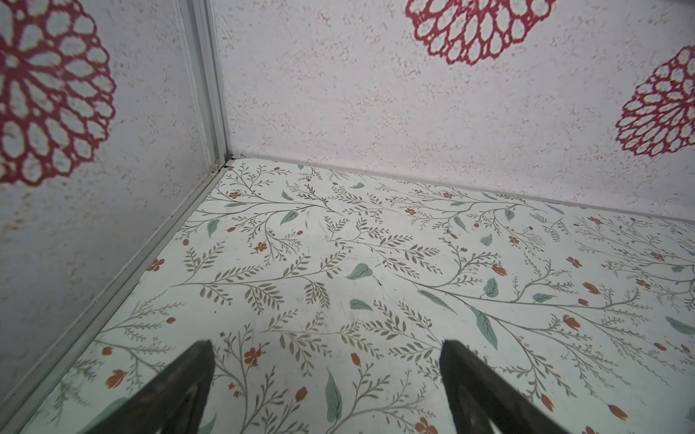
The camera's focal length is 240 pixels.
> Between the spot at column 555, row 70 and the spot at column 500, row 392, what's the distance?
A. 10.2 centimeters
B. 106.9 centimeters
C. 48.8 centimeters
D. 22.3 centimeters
C. 48.8 centimeters
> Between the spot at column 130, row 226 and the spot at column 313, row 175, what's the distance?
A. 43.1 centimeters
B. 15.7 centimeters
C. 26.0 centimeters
C. 26.0 centimeters
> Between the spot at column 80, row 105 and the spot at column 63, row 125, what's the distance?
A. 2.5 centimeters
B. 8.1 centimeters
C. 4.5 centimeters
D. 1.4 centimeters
A. 2.5 centimeters
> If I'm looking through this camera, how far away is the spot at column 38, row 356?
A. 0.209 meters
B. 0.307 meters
A. 0.209 meters
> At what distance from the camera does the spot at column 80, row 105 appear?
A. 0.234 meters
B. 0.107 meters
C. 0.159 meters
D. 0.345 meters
A. 0.234 meters
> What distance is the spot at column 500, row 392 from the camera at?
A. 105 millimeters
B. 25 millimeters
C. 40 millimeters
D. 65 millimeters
D. 65 millimeters
